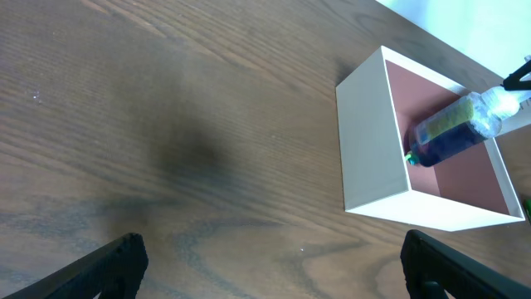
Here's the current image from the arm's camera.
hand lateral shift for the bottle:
260 millimeters right.
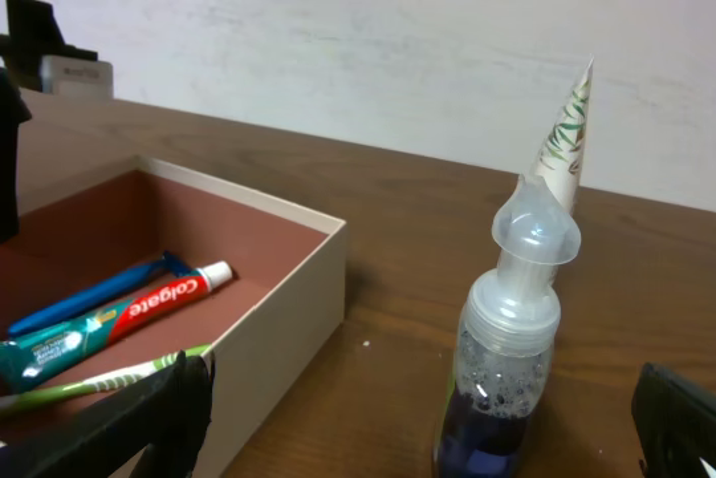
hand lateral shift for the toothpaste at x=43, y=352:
236 millimeters left.
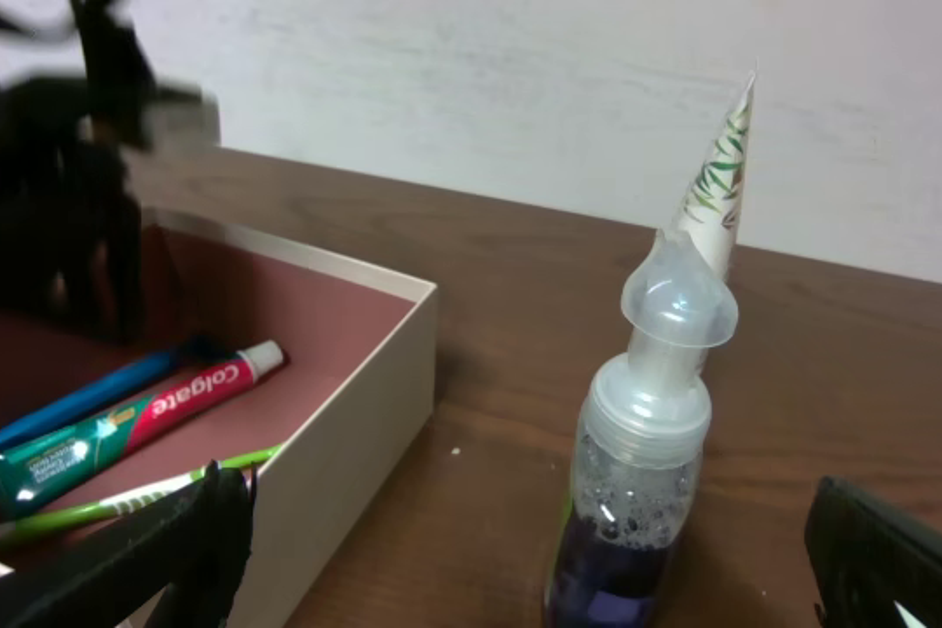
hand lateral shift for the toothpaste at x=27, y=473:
235 millimeters left.
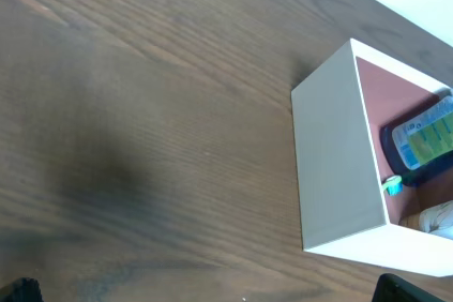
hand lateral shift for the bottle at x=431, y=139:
252 millimeters right.
